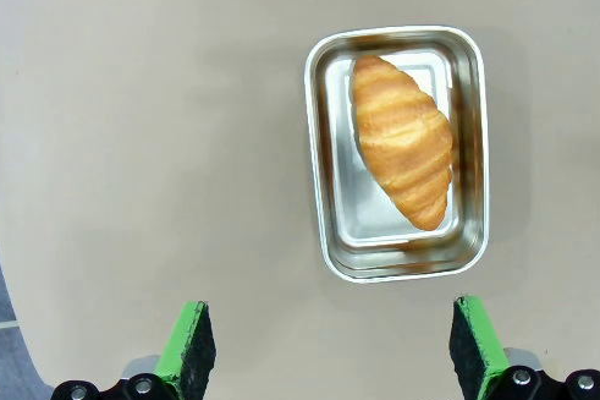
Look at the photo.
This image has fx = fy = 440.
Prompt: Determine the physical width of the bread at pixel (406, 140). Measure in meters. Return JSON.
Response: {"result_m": 0.069}

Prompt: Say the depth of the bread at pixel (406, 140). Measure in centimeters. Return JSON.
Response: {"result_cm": 31.4}

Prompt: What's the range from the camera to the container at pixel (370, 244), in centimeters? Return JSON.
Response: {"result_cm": 38.5}

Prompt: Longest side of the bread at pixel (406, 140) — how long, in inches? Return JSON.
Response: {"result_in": 5.1}

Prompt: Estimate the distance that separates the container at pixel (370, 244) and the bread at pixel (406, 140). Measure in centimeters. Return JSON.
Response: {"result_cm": 11.1}

